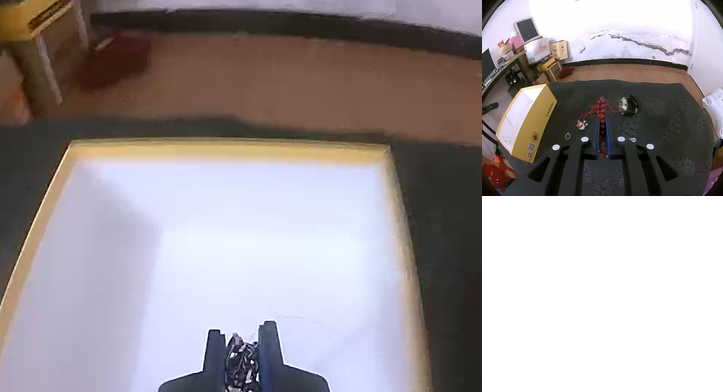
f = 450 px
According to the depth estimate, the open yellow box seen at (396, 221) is 27 centimeters from the camera.
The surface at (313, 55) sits 147 centimeters from the camera.
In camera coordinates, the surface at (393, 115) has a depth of 125 centimeters.
